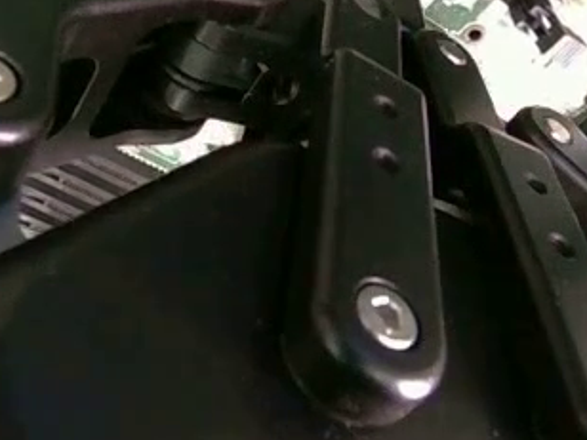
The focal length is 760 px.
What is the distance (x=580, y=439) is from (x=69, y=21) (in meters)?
0.071

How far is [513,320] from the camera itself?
0.292 feet

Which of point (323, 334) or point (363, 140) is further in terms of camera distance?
point (363, 140)

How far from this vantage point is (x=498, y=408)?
0.081 meters

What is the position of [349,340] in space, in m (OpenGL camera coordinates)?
(0.005, -0.010, -0.067)

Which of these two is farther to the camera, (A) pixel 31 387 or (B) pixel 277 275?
(B) pixel 277 275

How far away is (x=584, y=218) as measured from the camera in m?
0.117

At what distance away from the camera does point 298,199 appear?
8.8 cm

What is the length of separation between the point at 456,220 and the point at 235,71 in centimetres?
4.0

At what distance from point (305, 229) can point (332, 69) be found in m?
0.030

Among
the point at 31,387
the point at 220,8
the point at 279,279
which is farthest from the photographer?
the point at 220,8

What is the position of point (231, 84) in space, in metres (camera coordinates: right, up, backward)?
(-0.010, 0.021, -0.116)

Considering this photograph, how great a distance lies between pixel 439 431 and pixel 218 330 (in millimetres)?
23

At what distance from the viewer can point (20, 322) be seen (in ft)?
0.203

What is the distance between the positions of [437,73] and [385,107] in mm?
29

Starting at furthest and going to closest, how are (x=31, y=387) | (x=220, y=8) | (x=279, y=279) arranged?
(x=220, y=8)
(x=279, y=279)
(x=31, y=387)

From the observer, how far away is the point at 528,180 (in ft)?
0.339

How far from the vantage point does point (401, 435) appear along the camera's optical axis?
0.237 feet

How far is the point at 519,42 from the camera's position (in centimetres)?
16.6

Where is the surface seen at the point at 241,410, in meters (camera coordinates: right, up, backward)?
(-0.004, -0.016, -0.066)

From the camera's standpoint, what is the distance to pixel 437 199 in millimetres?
110

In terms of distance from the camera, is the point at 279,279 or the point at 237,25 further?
the point at 237,25

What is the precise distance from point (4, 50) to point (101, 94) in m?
0.025
